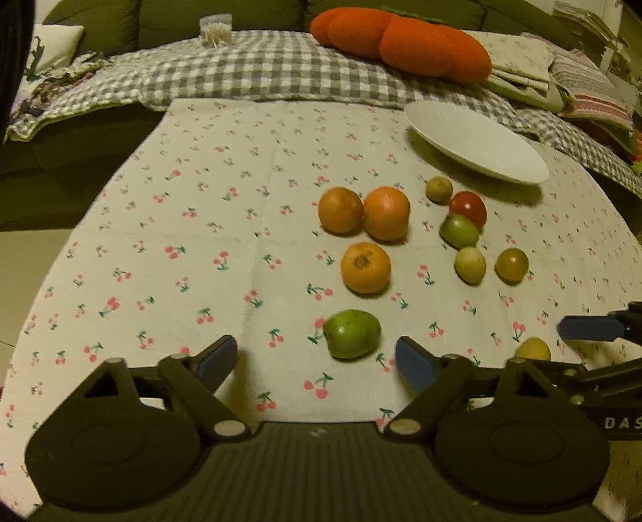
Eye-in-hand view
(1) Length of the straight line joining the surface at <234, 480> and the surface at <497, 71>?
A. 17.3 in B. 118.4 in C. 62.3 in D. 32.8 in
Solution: D
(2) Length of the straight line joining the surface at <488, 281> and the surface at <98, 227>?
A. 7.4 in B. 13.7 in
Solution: B
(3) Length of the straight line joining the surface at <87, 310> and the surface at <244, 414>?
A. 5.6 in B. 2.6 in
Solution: A
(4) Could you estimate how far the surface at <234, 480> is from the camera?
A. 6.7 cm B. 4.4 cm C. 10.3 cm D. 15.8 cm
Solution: B
